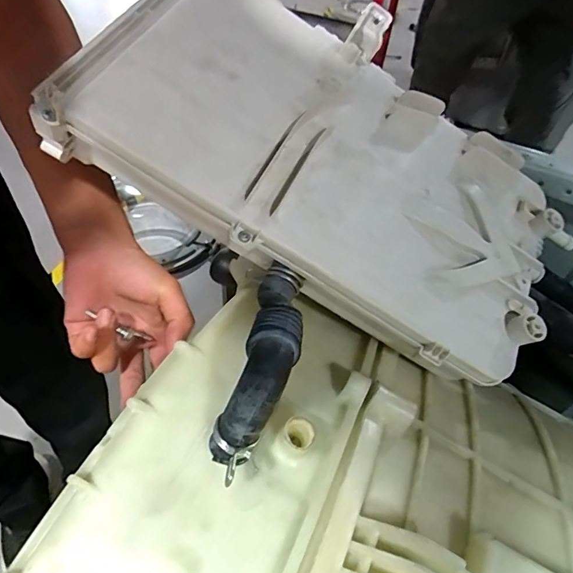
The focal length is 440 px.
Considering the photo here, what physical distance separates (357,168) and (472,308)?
0.108m

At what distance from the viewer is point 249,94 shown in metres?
0.256

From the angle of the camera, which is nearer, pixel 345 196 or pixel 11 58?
pixel 345 196

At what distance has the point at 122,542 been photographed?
7.45 inches

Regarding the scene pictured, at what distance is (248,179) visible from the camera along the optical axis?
0.236m

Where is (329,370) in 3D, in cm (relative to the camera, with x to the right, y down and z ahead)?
(2.5, 4.9, 26.5)

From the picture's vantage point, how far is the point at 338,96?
0.276 metres

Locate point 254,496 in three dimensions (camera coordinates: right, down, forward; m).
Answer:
(-0.015, 0.096, 0.206)

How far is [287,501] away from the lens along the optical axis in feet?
0.678

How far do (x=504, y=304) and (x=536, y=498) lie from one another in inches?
4.23

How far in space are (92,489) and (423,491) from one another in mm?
159

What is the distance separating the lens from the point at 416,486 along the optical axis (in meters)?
0.227

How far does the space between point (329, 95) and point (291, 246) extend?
0.111 metres

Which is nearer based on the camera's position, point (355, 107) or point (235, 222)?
point (235, 222)

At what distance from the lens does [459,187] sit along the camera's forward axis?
0.285 metres

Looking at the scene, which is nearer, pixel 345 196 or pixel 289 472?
pixel 289 472

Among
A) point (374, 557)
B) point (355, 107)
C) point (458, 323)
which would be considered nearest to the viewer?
point (374, 557)

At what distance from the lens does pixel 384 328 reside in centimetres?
26.0

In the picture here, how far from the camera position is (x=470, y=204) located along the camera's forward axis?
282mm

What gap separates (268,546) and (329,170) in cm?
19.5

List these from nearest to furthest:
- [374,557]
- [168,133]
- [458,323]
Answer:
[374,557]
[168,133]
[458,323]

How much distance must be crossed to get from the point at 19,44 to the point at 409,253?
308 millimetres

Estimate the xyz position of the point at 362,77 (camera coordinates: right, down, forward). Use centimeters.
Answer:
(5.2, -14.5, 29.5)
